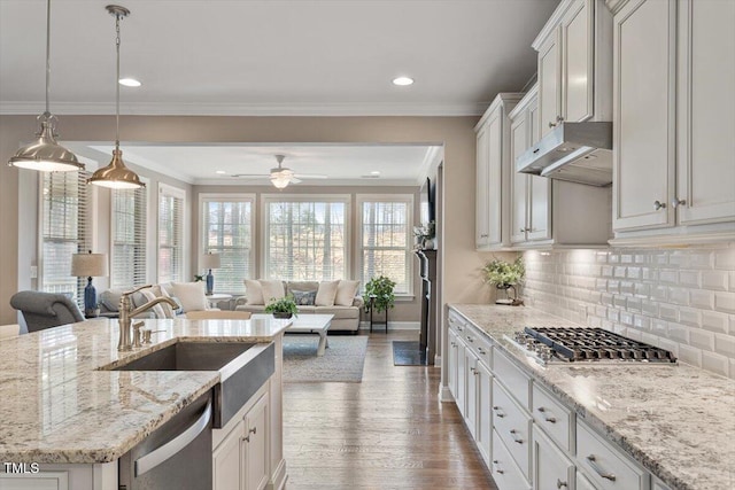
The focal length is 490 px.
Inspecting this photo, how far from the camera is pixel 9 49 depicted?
3.32m

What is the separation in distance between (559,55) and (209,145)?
3.28m

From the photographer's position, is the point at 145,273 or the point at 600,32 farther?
the point at 145,273

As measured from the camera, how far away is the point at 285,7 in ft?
9.00

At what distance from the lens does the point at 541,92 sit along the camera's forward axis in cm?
264

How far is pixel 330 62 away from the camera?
11.5ft

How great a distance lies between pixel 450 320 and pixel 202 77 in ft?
9.38

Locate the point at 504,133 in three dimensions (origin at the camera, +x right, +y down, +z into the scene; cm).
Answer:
(101, -82, 360)

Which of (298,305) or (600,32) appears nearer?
(600,32)

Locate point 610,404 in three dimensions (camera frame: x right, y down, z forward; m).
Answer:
(0.72, 0.47, 1.43)

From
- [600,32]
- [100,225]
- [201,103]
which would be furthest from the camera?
[100,225]

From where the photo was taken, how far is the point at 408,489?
284 cm

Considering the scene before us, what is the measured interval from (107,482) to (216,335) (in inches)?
57.1

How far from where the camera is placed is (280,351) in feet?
9.47

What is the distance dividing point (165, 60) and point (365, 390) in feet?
11.2

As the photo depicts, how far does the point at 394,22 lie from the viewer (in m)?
2.91

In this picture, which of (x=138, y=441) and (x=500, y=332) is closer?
(x=138, y=441)

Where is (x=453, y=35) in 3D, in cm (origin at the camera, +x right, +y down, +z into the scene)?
(54, -132, 307)

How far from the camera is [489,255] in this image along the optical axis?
14.5 feet

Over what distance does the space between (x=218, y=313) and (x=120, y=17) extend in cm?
198

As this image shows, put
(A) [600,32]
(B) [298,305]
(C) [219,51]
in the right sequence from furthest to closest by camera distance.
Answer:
(B) [298,305] > (C) [219,51] > (A) [600,32]

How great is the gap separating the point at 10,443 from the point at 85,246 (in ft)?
18.5

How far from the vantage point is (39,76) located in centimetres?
381
